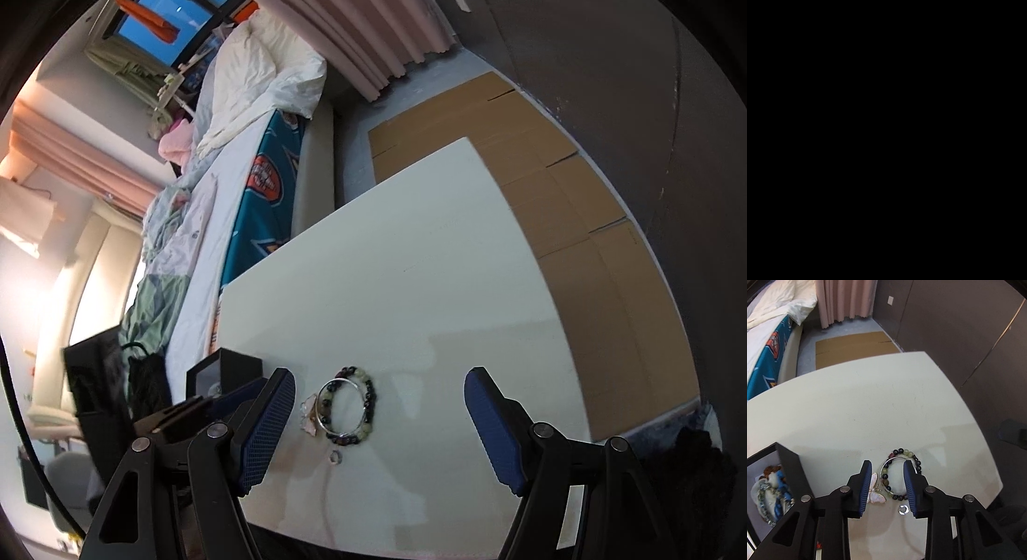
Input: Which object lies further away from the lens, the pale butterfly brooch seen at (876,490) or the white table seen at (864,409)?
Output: white table
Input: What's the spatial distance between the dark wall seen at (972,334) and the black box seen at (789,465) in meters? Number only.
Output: 0.749
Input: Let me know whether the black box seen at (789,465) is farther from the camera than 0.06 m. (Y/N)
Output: Y
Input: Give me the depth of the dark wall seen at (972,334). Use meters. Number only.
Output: 0.427
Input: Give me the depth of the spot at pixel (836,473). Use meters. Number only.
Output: 0.153
